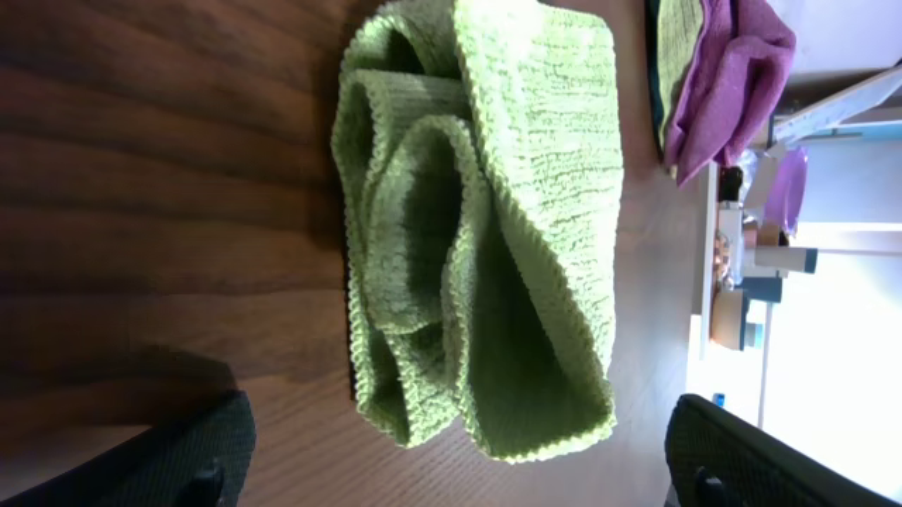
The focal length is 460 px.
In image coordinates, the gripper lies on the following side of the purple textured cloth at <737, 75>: left.
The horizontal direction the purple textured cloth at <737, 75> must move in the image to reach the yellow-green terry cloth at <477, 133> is left.
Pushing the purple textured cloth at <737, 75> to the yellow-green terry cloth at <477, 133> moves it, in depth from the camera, closer
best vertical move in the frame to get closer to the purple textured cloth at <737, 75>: up
